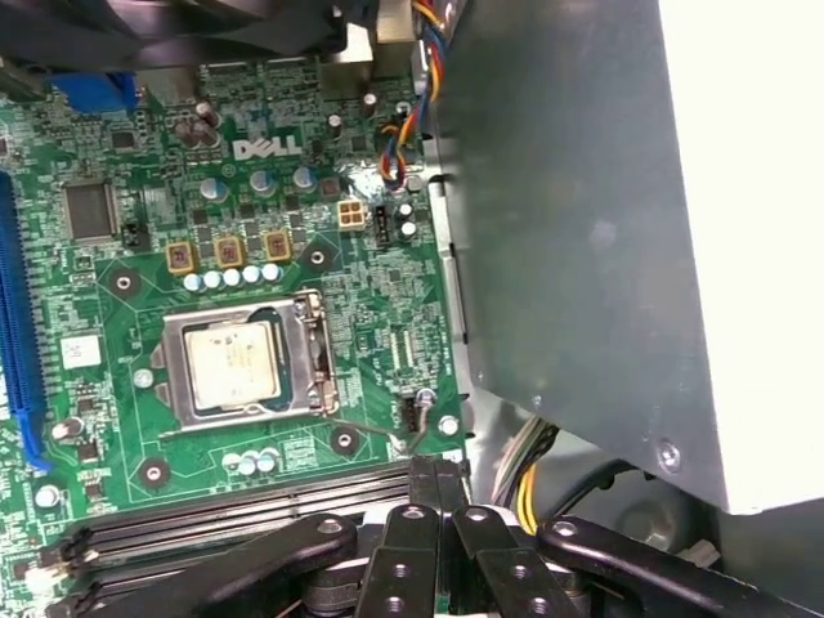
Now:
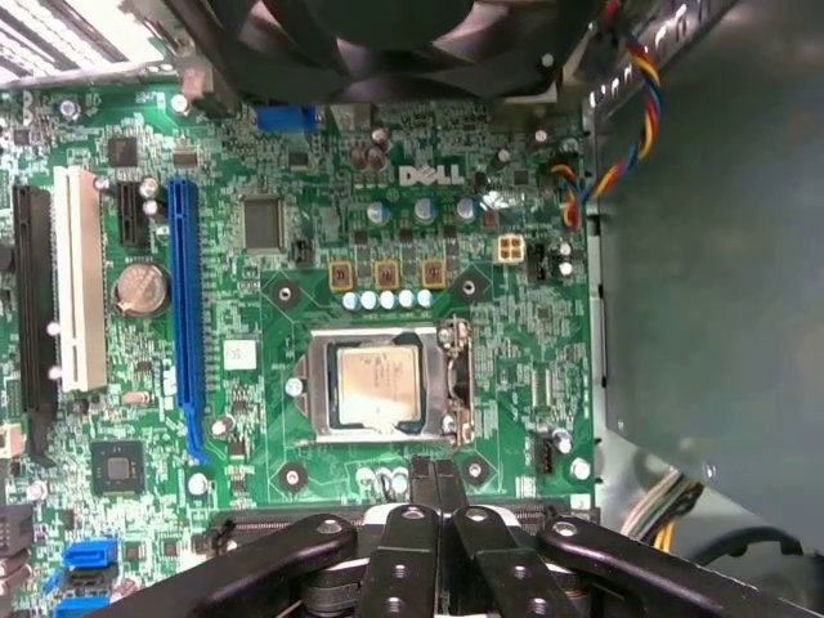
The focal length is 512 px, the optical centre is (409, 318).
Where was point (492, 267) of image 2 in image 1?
[339, 234]
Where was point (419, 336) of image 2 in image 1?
[277, 310]
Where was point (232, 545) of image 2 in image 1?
[93, 554]
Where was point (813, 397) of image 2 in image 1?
[585, 305]
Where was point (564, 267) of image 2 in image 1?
[406, 227]
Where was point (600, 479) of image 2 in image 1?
[472, 434]
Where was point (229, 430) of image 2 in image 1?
[77, 433]
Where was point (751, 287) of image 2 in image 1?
[539, 215]
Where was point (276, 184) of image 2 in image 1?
[100, 168]
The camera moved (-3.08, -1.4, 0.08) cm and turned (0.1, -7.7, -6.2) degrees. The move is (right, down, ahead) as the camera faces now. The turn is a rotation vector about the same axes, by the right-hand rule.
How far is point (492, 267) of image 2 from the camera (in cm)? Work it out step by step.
In image 1: (339, 234)
Lens distortion: small
With the camera's turn undone = (339, 234) rotated by (-0.1, 7.7, 6.2) degrees = (417, 232)
Parallax in x = 417 − 492 = -75 px
Pixels from centre = 417 − 409 = 8 px
Depth = (focal length × move right − pixels from centre × move ahead) / parallax = (512 × (-3.08) − 8 × 0.08) / (-75) = (-1576.96 − 0.64) / (-75) = -1577.6 / (-75) = 21.0 cm
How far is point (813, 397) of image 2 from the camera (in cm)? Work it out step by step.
In image 1: (585, 305)
Lens distortion: small
With the camera's turn undone = (585, 305) rotated by (-0.1, 7.7, 6.2) degrees = (666, 329)
Parallax in x = 666 − 813 = -147 px
Pixels from centre = 666 − 409 = 257 px
Depth = (focal length × move right − pixels from centre × move ahead) / parallax = (512 × (-3.08) − 257 × 0.08) / (-147) = (-1576.96 − 20.56) / (-147) = -1597.52 / (-147) = 10.9 cm
